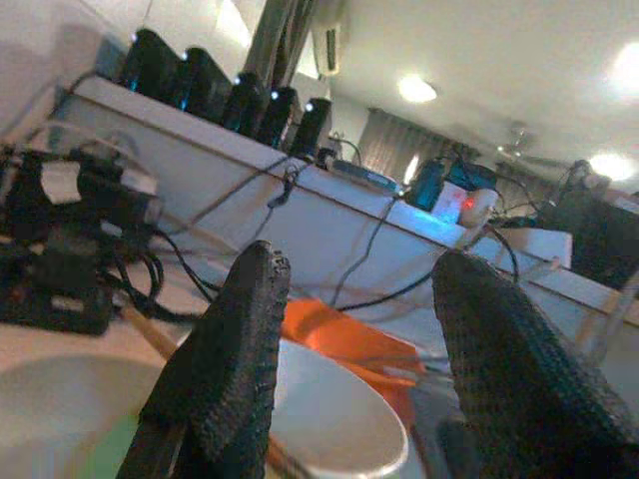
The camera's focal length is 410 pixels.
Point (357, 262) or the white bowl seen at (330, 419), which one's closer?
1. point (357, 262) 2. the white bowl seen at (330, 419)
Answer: 2. the white bowl seen at (330, 419)
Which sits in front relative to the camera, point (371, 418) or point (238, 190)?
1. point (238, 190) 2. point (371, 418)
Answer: 2. point (371, 418)
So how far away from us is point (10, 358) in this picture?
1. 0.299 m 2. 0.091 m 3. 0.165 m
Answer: 1. 0.299 m
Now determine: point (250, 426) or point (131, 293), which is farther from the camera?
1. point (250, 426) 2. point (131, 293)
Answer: 2. point (131, 293)
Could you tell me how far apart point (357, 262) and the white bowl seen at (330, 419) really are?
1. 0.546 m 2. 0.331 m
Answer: 2. 0.331 m
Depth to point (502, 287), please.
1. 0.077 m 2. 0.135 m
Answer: 1. 0.077 m
